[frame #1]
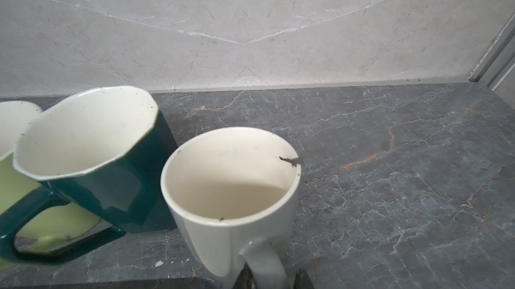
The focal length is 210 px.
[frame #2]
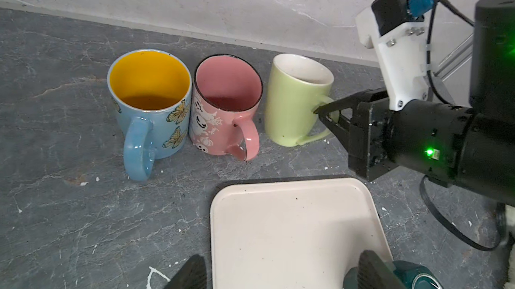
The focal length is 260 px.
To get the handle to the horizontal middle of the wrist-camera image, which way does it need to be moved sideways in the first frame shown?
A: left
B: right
B
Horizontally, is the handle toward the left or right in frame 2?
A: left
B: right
A
